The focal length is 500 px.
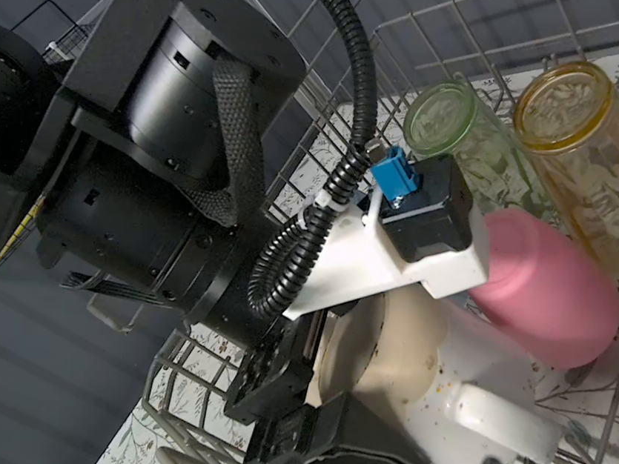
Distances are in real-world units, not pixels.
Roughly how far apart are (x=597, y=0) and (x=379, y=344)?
51.8cm

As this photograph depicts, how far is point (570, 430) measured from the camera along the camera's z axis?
342 mm

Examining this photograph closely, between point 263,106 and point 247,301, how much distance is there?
0.085 metres

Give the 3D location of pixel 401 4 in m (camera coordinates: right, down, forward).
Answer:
(0.139, -0.321, 0.719)

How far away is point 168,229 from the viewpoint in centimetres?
22.5

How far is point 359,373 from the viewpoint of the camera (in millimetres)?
247

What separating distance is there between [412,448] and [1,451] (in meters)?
0.743

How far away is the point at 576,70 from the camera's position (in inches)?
10.75

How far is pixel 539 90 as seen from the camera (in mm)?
290

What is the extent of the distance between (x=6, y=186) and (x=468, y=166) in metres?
0.273

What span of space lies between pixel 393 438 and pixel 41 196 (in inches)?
6.95

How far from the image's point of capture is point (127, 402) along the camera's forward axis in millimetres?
880

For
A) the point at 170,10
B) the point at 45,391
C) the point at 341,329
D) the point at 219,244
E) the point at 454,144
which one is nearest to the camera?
the point at 170,10

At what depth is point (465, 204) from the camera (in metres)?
0.190

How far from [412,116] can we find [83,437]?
731mm

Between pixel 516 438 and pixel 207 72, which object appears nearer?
pixel 207 72

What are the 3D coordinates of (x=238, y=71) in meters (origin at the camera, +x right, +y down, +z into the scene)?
(-0.024, -0.053, 0.180)

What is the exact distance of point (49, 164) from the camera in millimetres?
206

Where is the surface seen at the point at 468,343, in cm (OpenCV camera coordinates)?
(8.3, 5.4, 25.1)

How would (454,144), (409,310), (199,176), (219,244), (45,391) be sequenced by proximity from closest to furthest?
(199,176), (219,244), (409,310), (454,144), (45,391)

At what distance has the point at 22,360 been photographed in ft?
2.613

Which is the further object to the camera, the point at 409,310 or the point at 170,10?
the point at 409,310

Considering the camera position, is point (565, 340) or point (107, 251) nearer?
point (107, 251)
